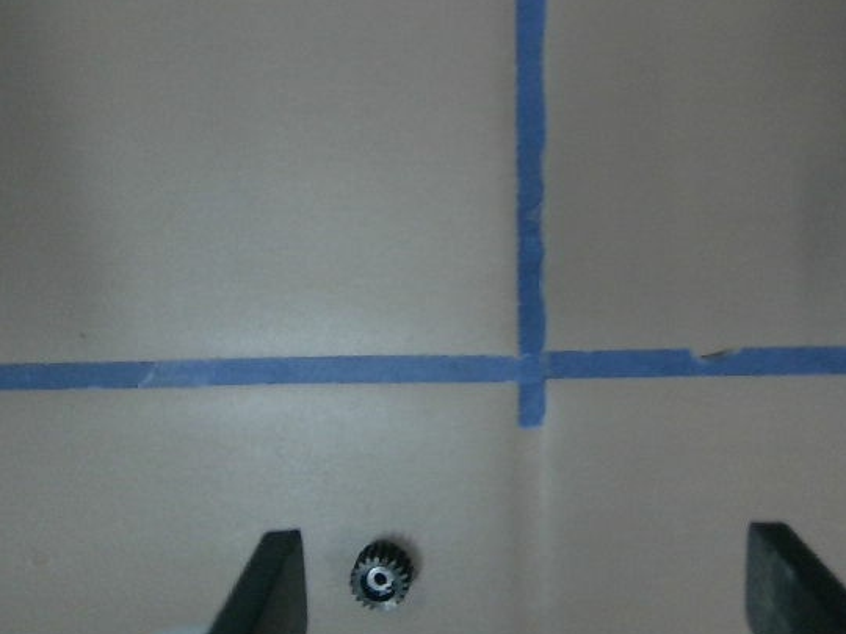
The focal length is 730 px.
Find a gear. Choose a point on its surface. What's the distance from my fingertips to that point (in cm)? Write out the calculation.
Where the fingertips would meet: at (520, 542), depth ≈ 16.0 cm
Gear: at (381, 576), depth ≈ 26.6 cm
Forward = object depth - fingertip depth = 26.6 - 16.0 = 10.6 cm
Right of the fingertips ≈ -4.3 cm
Down from the fingertips ≈ 5.1 cm
Total distance = sqrt(forward^2 + right^2 + down^2) = sqrt(10.6^2 + (-4.3)^2 + 5.1^2) = 12.5 cm
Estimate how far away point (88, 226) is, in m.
0.26
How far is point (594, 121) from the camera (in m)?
0.24
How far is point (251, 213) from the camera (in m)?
0.26
